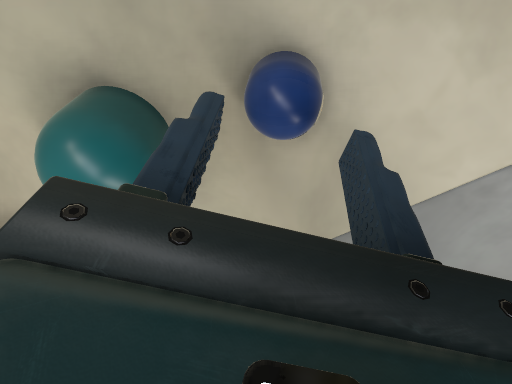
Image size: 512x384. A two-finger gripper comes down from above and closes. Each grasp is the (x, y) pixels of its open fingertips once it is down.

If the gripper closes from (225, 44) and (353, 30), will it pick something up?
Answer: No

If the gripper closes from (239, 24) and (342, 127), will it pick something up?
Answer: Yes

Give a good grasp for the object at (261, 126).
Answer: [[227, 88], [341, 94]]

